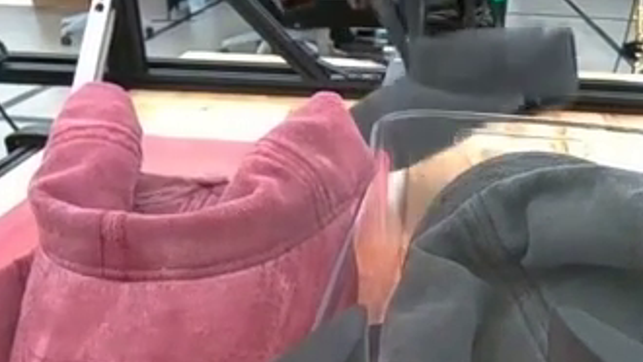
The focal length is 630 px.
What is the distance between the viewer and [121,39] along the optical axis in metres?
0.78

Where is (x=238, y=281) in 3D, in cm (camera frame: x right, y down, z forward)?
(-3.1, 3.9, 24.6)

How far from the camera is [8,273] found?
0.32 m

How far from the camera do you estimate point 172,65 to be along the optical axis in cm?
82.5

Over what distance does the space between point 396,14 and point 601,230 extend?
11.95 inches

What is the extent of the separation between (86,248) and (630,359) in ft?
0.69

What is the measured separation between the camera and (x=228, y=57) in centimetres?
85.1

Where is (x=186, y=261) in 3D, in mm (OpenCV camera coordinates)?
(-50, 31, 244)

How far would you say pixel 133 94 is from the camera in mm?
775

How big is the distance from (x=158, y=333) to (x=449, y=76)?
10.75 inches

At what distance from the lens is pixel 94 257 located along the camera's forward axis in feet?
0.81

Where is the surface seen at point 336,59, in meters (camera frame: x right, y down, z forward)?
(0.022, -0.154, 0.826)

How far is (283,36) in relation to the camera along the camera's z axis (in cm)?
74.4

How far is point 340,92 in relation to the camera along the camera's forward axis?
0.75 m

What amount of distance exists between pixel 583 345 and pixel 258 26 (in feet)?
2.28

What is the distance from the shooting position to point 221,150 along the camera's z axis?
43.1 centimetres
